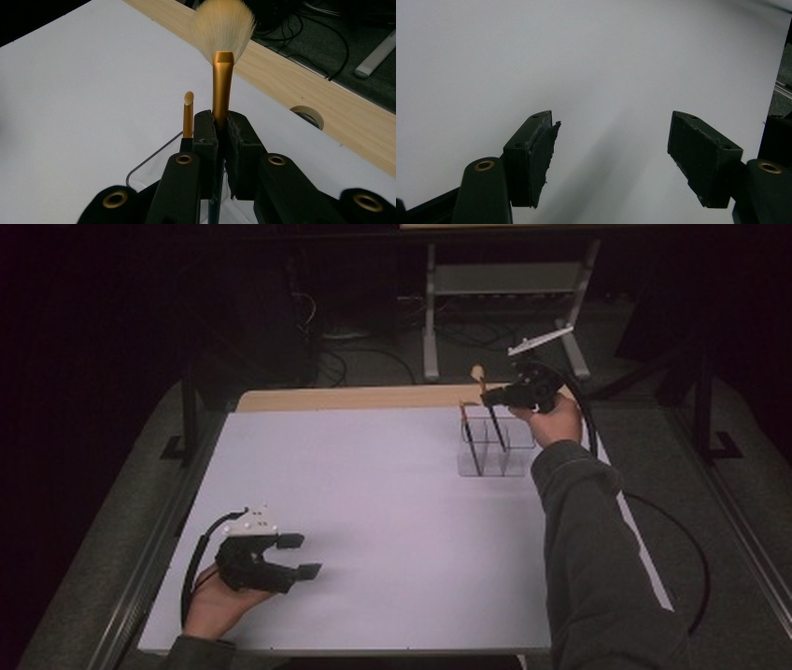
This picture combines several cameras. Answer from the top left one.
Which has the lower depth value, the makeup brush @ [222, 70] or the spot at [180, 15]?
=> The makeup brush @ [222, 70].
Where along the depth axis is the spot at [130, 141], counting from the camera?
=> Roughly 10.9in.
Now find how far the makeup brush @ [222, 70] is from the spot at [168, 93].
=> Roughly 9.2in.
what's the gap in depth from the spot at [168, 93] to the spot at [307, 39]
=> Roughly 40.7in.
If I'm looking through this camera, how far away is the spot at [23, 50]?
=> Roughly 17.0in.
